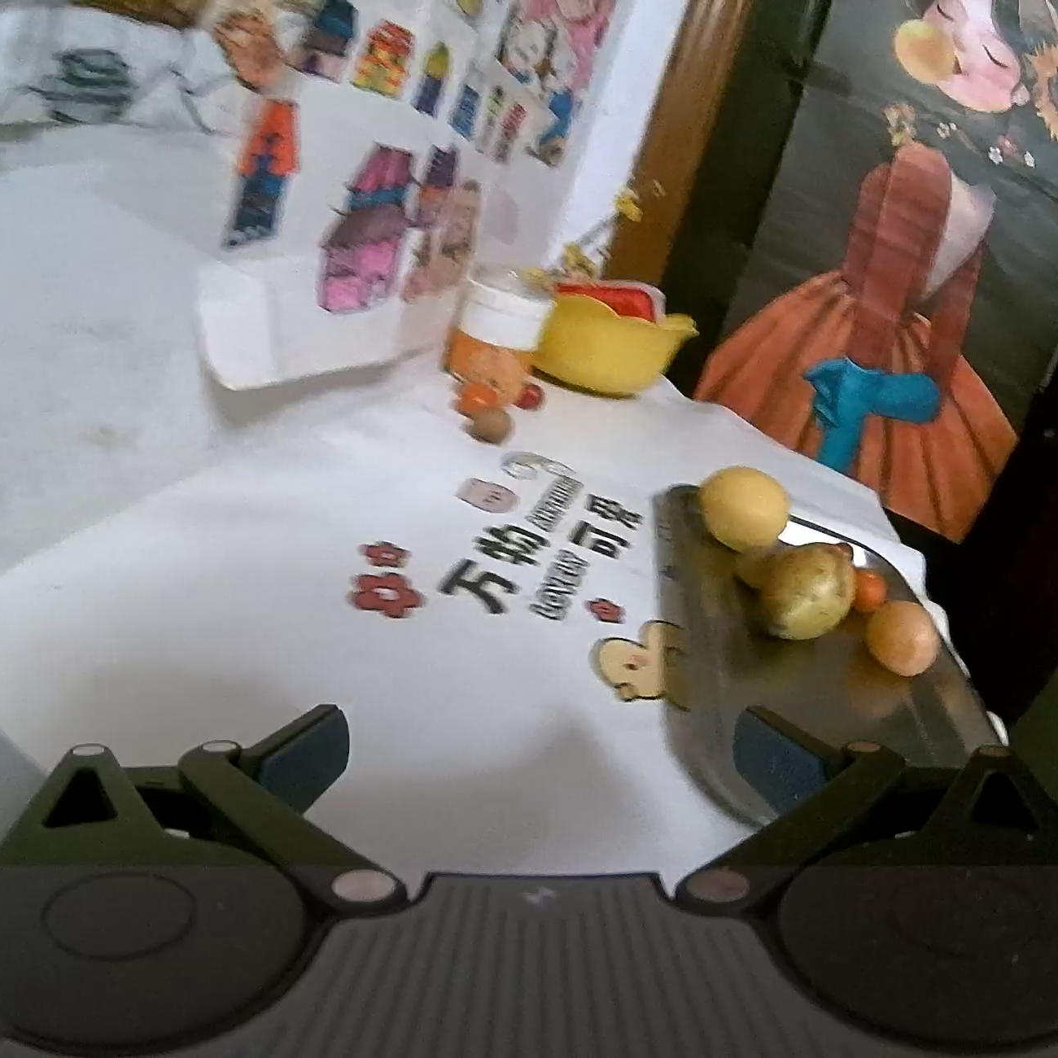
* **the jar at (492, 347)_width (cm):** 7.7
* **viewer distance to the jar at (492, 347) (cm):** 51.3
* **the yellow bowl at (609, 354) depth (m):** 0.576
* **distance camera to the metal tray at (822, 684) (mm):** 294
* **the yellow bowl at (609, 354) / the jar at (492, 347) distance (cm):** 12.9
